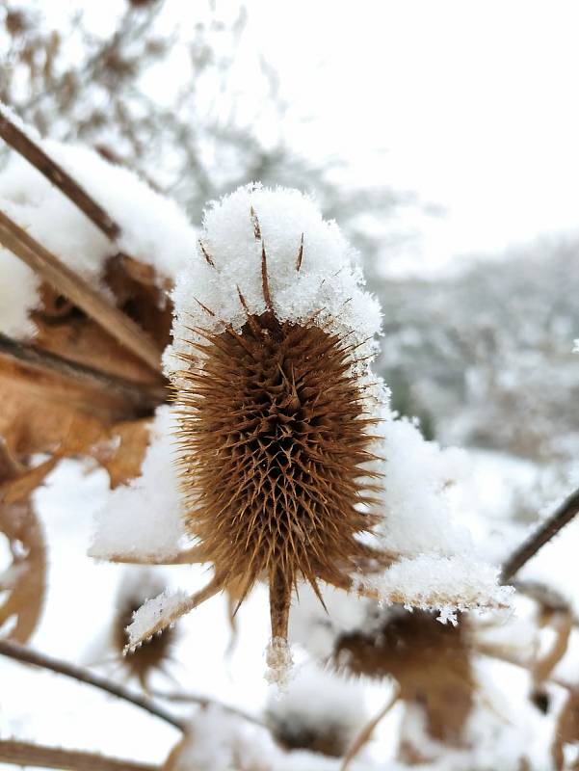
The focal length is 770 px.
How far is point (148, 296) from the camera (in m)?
0.22
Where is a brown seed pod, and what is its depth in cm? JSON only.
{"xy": [276, 455], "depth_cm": 15.9}
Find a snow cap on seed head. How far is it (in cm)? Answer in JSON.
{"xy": [289, 270], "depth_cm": 14.0}
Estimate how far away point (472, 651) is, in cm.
21.2
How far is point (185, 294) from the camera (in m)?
0.15
